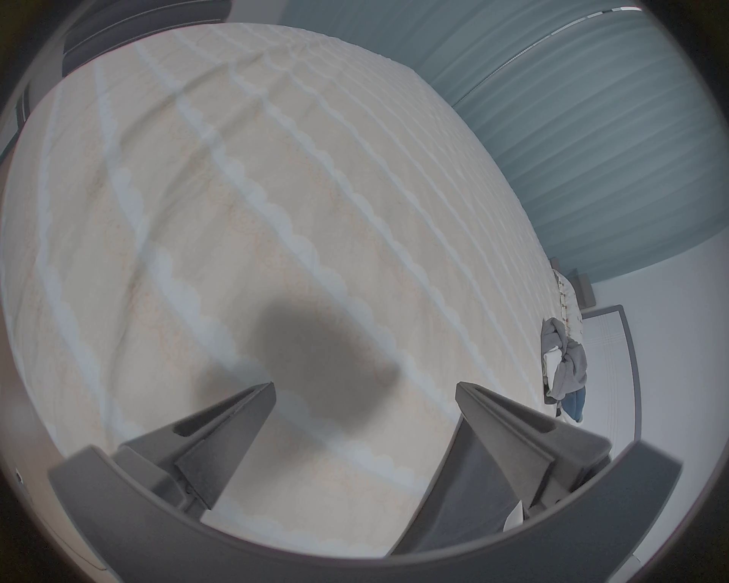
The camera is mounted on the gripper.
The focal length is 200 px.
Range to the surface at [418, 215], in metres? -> About 0.213 metres.
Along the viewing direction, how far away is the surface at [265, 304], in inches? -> About 4.2 inches.
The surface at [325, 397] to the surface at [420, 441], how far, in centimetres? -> About 10.0 centimetres.
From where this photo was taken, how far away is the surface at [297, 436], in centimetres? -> About 9.6 centimetres.
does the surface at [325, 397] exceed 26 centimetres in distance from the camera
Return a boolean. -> False
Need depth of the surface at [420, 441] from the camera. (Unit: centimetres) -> About 14.0 centimetres.
